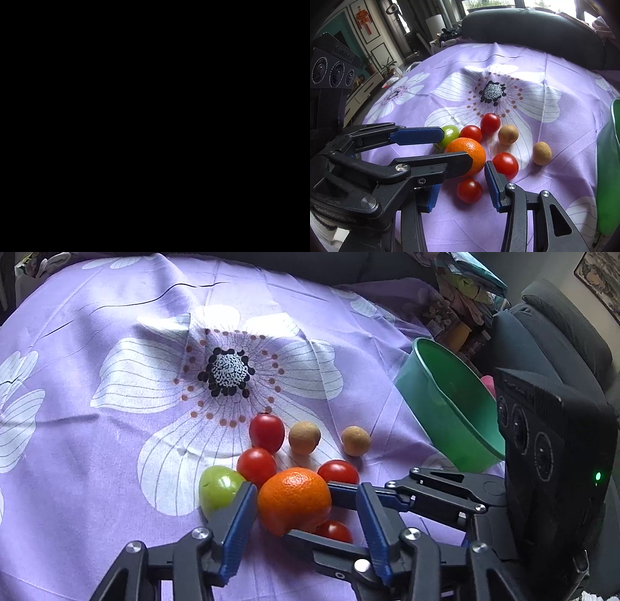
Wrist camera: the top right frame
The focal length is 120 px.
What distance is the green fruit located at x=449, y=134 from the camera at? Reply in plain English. That's 14.9 cm.
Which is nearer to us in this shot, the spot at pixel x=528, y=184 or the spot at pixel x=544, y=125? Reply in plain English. Closer: the spot at pixel x=528, y=184
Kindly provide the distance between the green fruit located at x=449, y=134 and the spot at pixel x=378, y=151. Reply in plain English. Roughly 12.3 cm.
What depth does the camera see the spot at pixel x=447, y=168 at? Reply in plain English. The depth is 7.4 cm.
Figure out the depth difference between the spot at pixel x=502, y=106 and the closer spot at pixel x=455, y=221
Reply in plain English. It's 8.2 cm farther away.
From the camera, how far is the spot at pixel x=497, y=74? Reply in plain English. It's about 20.0 cm away.
